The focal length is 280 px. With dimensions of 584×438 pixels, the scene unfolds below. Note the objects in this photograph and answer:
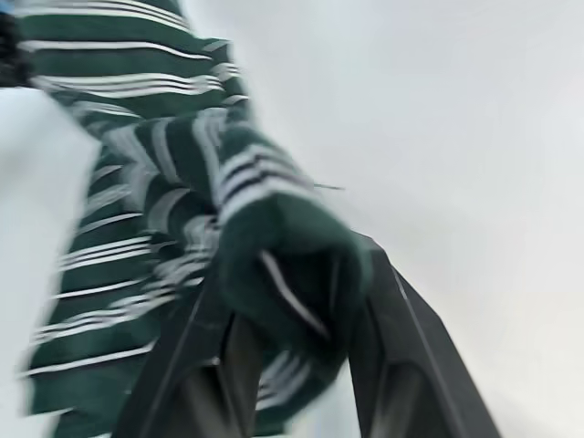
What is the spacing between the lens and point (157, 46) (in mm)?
174

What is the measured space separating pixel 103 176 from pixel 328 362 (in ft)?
0.689

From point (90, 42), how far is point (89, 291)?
0.461 feet

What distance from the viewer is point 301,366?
7.5 centimetres

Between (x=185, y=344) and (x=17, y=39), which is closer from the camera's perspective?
(x=185, y=344)

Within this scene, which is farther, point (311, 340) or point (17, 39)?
point (17, 39)

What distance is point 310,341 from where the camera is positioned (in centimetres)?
6.8

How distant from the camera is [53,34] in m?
0.147

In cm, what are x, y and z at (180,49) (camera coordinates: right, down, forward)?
(-7.7, -12.2, 18.6)

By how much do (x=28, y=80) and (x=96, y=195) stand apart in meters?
0.076

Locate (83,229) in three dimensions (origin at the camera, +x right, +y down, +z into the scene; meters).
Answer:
(-0.142, -0.001, 0.185)

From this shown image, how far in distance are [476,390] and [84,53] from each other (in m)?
0.227

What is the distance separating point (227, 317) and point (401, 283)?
0.041 m

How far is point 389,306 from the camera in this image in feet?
0.201

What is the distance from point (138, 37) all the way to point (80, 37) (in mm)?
30

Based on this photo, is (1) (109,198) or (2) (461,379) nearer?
(2) (461,379)

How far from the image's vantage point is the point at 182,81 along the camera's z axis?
0.182 m

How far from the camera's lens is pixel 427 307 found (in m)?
0.062

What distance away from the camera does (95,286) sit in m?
0.155

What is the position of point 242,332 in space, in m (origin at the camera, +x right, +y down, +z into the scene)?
(-0.012, 0.022, 0.061)

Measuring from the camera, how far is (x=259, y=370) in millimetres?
69
